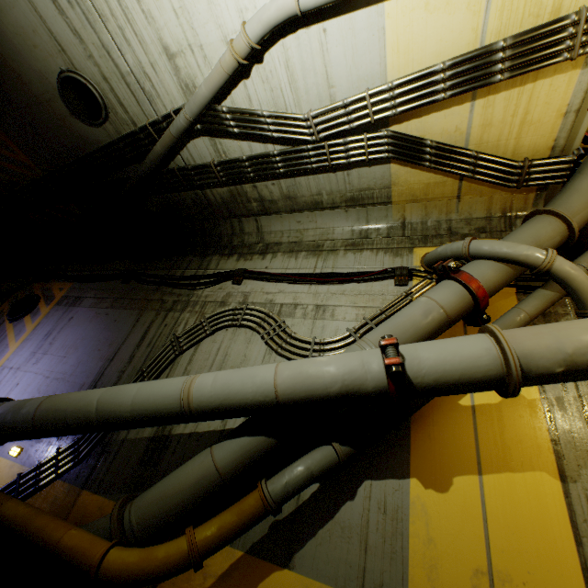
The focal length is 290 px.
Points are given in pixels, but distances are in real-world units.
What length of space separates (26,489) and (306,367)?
462cm

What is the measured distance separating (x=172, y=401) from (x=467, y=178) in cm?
518

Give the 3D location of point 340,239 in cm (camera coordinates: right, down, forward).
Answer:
(90, -106, 570)

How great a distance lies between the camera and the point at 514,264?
3455 mm

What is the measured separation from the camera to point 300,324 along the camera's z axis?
4.71 metres

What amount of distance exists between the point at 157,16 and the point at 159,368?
5.04 m

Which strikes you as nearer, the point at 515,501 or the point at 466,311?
the point at 515,501

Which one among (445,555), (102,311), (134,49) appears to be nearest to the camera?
(445,555)

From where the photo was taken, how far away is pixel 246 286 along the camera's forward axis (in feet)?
18.5

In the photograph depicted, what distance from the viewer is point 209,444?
3.91 meters

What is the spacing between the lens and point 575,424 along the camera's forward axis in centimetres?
298

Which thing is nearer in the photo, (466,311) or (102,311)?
(466,311)

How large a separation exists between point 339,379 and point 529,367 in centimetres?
154

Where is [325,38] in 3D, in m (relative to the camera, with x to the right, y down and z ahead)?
(0.40, -3.20, 3.68)

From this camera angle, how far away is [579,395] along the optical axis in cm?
312

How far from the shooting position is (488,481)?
9.49 feet

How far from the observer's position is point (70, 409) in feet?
11.1

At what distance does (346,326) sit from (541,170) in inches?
139

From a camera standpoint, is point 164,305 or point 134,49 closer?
point 134,49

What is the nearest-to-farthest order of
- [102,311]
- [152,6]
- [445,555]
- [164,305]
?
1. [445,555]
2. [152,6]
3. [164,305]
4. [102,311]

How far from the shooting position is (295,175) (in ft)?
17.4

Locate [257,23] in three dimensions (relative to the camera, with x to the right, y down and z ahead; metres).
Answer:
(-0.43, -3.23, 3.51)

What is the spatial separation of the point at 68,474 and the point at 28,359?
10.4ft
